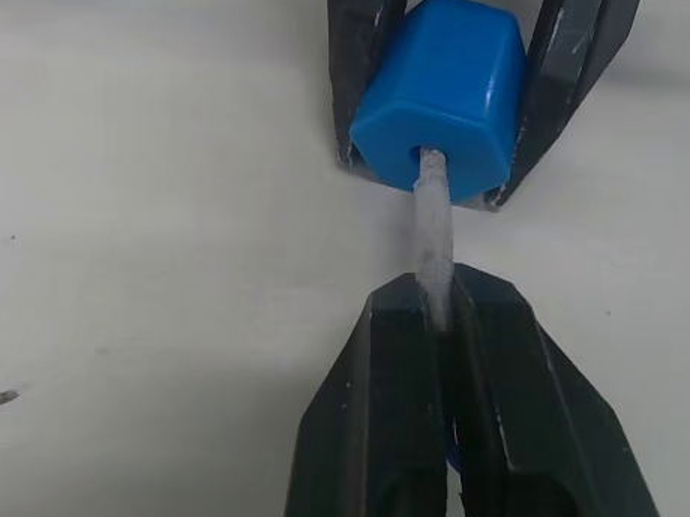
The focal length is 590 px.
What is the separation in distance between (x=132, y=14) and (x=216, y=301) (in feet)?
0.26

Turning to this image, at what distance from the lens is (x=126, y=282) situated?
0.370ft

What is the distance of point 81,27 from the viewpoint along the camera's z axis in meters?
0.14

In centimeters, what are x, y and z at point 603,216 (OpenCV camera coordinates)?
(5.5, -0.9, 12.3)

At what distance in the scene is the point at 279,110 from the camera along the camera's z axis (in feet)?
0.43

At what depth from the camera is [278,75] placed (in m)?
0.14

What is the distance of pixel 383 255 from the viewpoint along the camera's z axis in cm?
11.6

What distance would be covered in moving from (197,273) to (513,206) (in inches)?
2.58

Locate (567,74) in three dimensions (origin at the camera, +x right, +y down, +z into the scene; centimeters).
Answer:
(4.1, -3.4, 10.6)

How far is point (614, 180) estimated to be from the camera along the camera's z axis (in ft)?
0.41

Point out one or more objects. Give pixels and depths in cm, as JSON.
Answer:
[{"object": "dark blue block", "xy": [443, 102], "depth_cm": 10.2}]

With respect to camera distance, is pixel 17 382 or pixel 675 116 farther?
pixel 675 116

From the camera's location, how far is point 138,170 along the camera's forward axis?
0.12 m

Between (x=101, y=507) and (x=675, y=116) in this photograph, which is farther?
(x=675, y=116)

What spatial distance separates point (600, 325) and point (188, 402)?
78 millimetres

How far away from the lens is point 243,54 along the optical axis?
137 mm

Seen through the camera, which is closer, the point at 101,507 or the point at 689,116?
the point at 101,507
